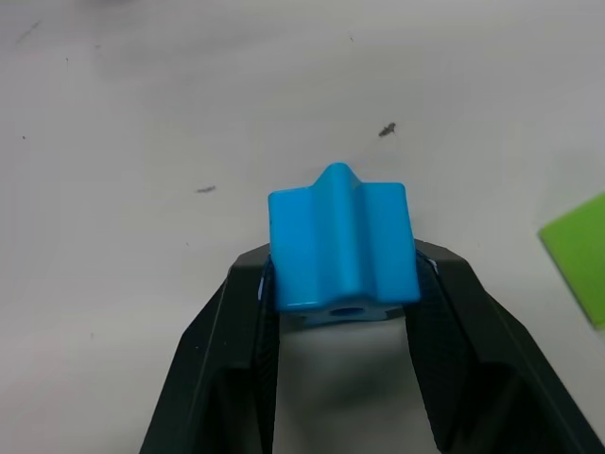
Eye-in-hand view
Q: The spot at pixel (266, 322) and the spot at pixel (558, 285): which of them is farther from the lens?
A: The more distant is the spot at pixel (558, 285).
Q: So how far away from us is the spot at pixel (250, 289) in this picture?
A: I'd estimate 7.0 cm.
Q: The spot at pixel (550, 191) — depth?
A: 10.3 cm or so.
